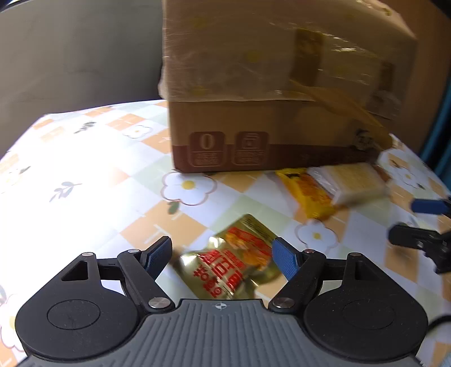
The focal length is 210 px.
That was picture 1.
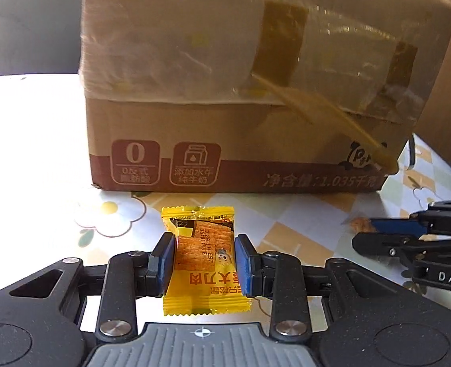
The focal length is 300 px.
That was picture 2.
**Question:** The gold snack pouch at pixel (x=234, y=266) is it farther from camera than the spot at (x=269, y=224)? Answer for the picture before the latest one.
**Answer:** No.

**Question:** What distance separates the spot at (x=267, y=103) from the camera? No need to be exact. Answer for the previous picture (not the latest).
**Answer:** 178 mm.

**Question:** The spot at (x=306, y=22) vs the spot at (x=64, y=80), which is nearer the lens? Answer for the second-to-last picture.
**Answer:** The spot at (x=306, y=22).

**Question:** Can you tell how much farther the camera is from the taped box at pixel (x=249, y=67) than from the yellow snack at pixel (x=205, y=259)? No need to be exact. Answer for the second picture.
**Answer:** 34 mm.

